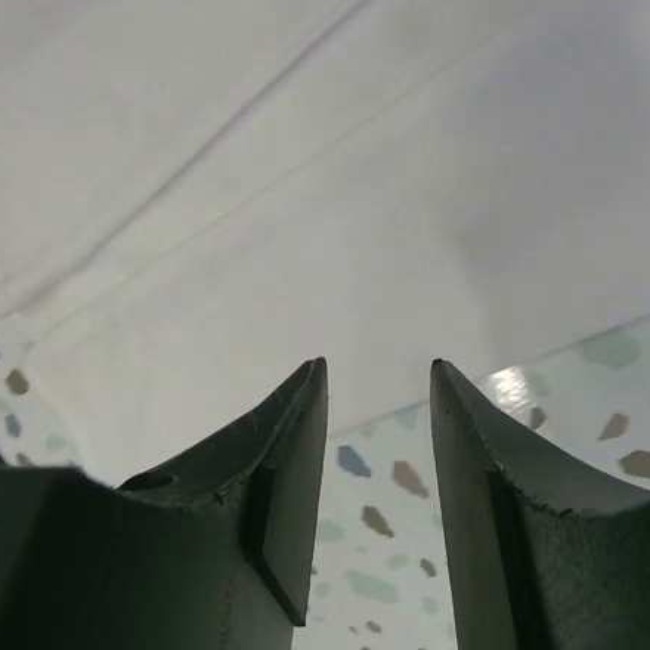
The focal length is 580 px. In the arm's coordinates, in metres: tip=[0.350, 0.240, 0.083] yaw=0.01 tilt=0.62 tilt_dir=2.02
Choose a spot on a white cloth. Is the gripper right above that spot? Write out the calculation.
White cloth: pixel (628, 155)
Where the gripper would land: (438, 290)
Error right in the picture ~ 0.061 m
Error up in the picture ~ 0.051 m
Picture right, in the arm's axes = (cos(yaw), sin(yaw)) = (cos(0.01), sin(0.01)) = (1.000, 0.010)
Picture up, in the arm's axes = (-sin(yaw), cos(yaw)) = (-0.010, 1.000)
Move = error right * picture right + error up * picture up = 0.061 * (1.000, 0.010) + 0.051 * (-0.010, 1.000) = (0.060, 0.052) m
New position = tip + move = (0.350, 0.240) + (0.060, 0.052) = (0.410, 0.292) m
Distance to move = sqrt(0.060**2 + 0.052**2) = 0.079 m
Lined up (within 0.02 m)? 0.079 >= 0.02, so no
